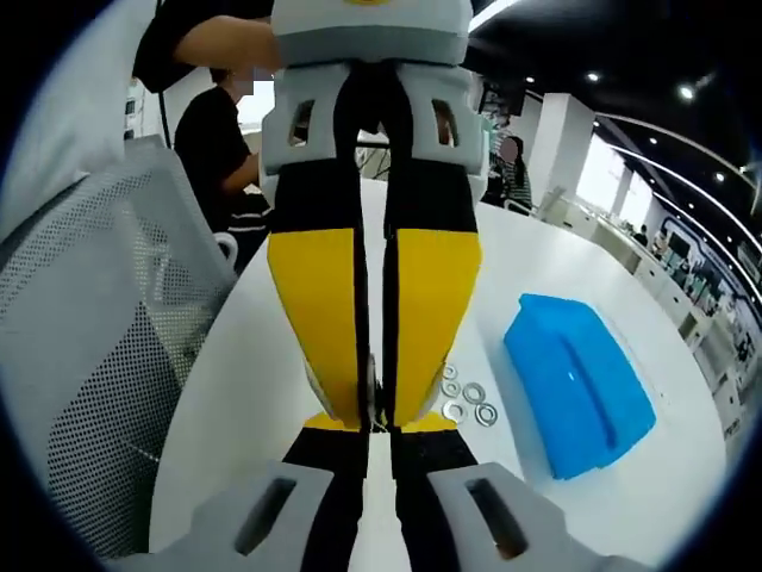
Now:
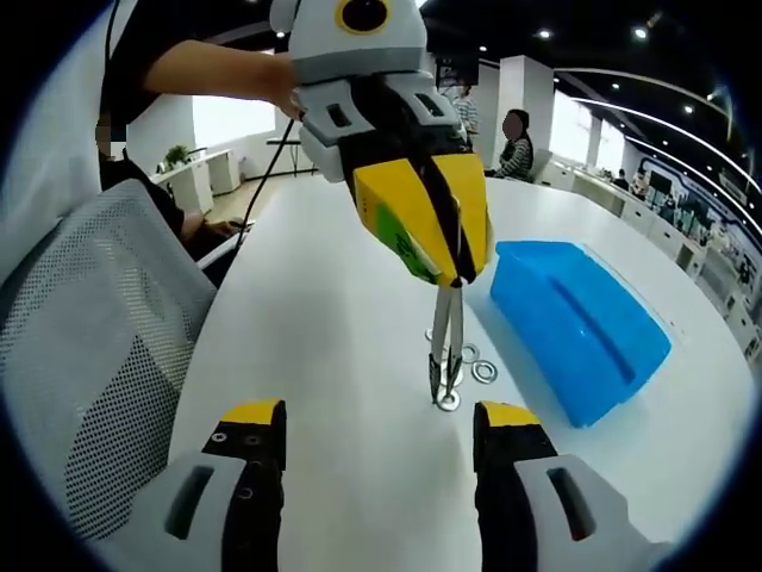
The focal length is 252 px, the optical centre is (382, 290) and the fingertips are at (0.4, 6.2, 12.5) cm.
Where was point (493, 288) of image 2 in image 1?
[507, 336]
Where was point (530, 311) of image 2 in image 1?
[537, 363]
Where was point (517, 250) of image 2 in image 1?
[537, 304]
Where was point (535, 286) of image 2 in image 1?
[545, 340]
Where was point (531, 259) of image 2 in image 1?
[547, 313]
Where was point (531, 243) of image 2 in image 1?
[551, 299]
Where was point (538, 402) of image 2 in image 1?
[529, 451]
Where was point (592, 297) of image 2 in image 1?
[594, 359]
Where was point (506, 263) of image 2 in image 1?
[525, 315]
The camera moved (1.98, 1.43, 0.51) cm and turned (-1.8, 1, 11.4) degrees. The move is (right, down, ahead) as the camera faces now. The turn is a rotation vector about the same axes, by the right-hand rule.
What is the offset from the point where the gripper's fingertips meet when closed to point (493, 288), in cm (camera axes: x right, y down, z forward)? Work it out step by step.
In image 1: (507, 336)
Lens distortion: too large to triangulate
Estimated depth ~ 21.9 cm
Right of the camera ~ 10.3 cm
Down from the camera ~ -0.2 cm
Offset = (right, down, depth) - fingertips = (10.3, -0.2, 21.9) - (0.4, 6.2, 12.5) = (9.9, -6.4, 9.4) cm
Is that point where the fingertips would close? no
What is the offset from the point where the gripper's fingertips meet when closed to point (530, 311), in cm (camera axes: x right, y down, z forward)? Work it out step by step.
In image 1: (537, 363)
Lens distortion: too large to triangulate
Estimated depth ~ 17.0 cm
Right of the camera ~ 11.4 cm
Down from the camera ~ 1.6 cm
Offset = (right, down, depth) - fingertips = (11.4, 1.6, 17.0) - (0.4, 6.2, 12.5) = (11.0, -4.6, 4.5) cm
Is that point where the fingertips would close? no
